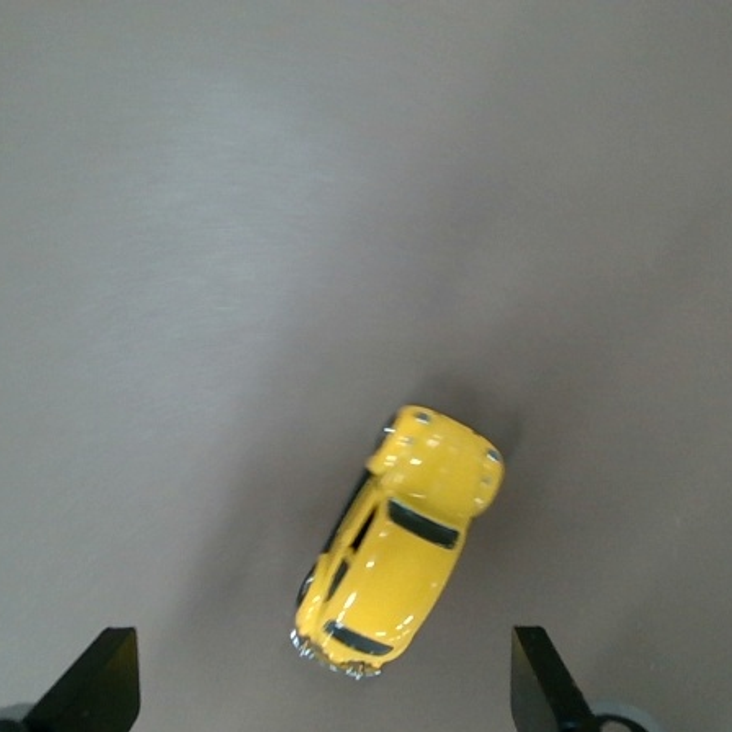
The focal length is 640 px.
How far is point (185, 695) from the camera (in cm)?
25.9
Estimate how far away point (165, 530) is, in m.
0.250
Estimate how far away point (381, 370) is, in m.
0.250
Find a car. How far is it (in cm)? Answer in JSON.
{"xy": [388, 559], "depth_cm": 22.6}
